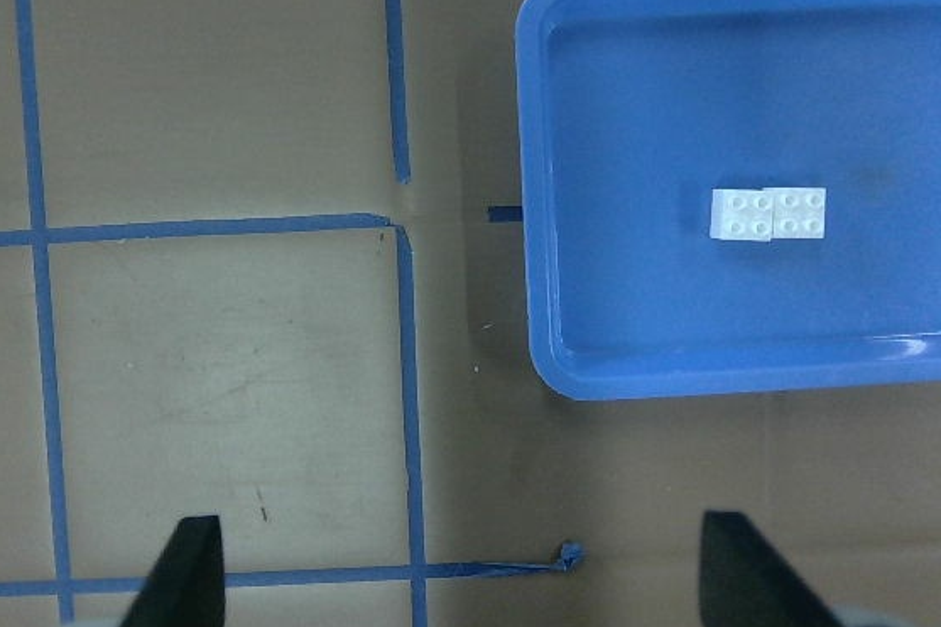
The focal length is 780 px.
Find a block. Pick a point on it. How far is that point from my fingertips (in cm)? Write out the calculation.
Where the fingertips would meet: at (465, 522), depth ~ 16.0 cm
Block: at (740, 212), depth ~ 49.3 cm
Forward = object depth - fingertip depth = 49.3 - 16.0 = 33.3 cm
Right of the fingertips ~ 19.9 cm
Down from the fingertips ~ -7.6 cm
Straight-line distance = sqrt(forward**2 + right**2 + down**2) = sqrt(33.3**2 + 19.9**2 + (-7.6)**2) = 39.5 cm
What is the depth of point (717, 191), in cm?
50.0
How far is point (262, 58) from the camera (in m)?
0.510
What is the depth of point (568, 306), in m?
0.517
